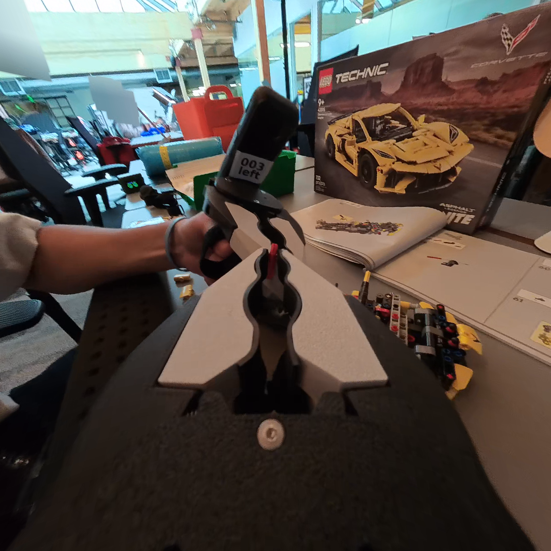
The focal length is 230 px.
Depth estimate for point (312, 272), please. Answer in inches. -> Around 4.3 inches.
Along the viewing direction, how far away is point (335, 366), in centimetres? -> Around 6.8 centimetres.
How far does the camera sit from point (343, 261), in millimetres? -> Around 357 millimetres.
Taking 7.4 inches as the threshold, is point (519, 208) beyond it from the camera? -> Yes.
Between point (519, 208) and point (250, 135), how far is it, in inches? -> Around 21.2 inches.
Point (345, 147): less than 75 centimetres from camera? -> Yes.
